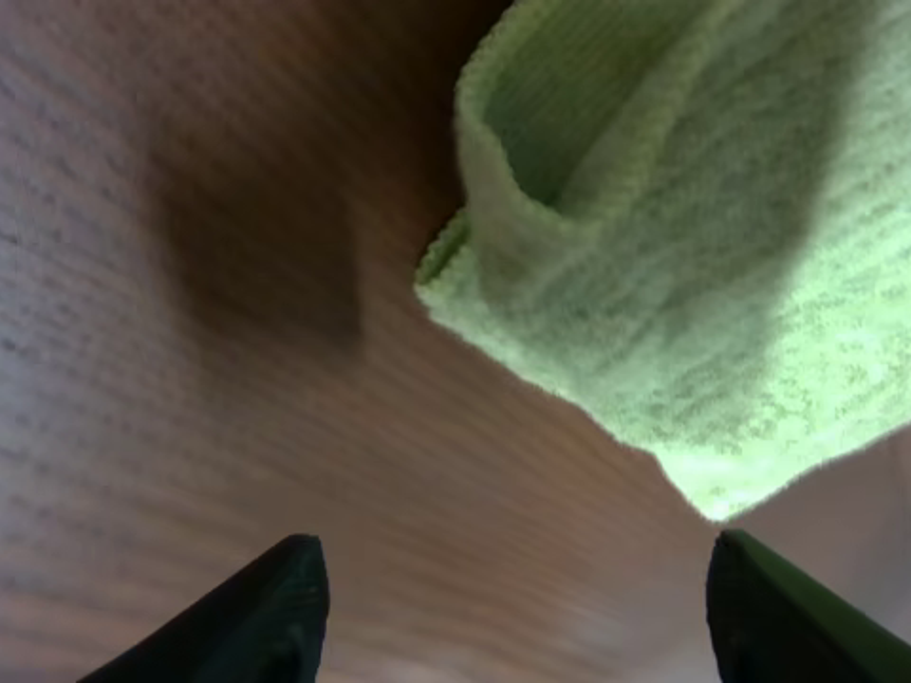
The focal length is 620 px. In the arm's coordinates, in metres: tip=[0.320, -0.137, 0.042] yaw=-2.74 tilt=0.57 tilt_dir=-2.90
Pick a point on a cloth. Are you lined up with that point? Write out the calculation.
Cloth: at (748, 255)
Spot straight below the gripper: (370, 388)
Gap right in the picture ≈ 0.063 m
Gap up in the picture ≈ 0.033 m
Picture right, in the arm's axes = (cos(yaw), sin(yaw)) = (cos(-2.74), sin(-2.74)) = (-0.920, -0.391)
Picture up, in the arm's axes = (-sin(yaw), cos(yaw)) = (0.391, -0.920)
Move = gap right × picture right + gap up × picture up = 0.063 × (-0.920, -0.391) + 0.033 × (0.391, -0.920) = (-0.045, -0.055) m
New position = tip + move = (0.320, -0.137) + (-0.045, -0.055) = (0.275, -0.192) m
Length of the move = √((-0.045)² + (-0.055)²) = 0.071 m
Lined up (within 0.02 m)? 0.071 ≥ 0.02, so no
